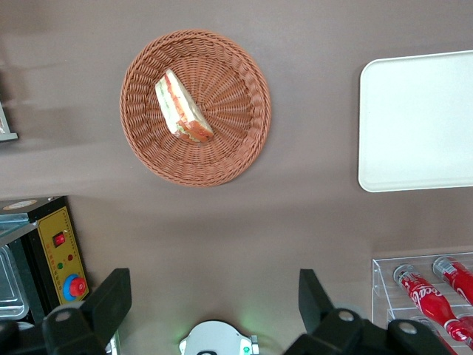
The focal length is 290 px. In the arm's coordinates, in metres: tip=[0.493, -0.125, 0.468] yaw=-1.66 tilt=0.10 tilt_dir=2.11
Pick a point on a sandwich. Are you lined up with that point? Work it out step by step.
Sandwich: pixel (183, 110)
Where the gripper would land: (248, 160)
Offset right in the image ~ -0.108 m
Offset up in the image ~ 0.098 m
Image right, in the arm's axes = (cos(yaw), sin(yaw)) = (cos(-1.66), sin(-1.66)) = (-0.089, -0.996)
Image up, in the arm's axes = (-sin(yaw), cos(yaw)) = (0.996, -0.089)
Move = offset right * image right + offset up * image up = -0.108 * (-0.089, -0.996) + 0.098 * (0.996, -0.089) = (0.107, 0.099) m
Goal = tip + move = (0.493, -0.125) + (0.107, 0.099) = (0.600, -0.026) m
Length of the move = sqrt(0.107**2 + 0.099**2) = 0.146 m
Lined up (within 0.02 m)? 0.146 >= 0.02, so no
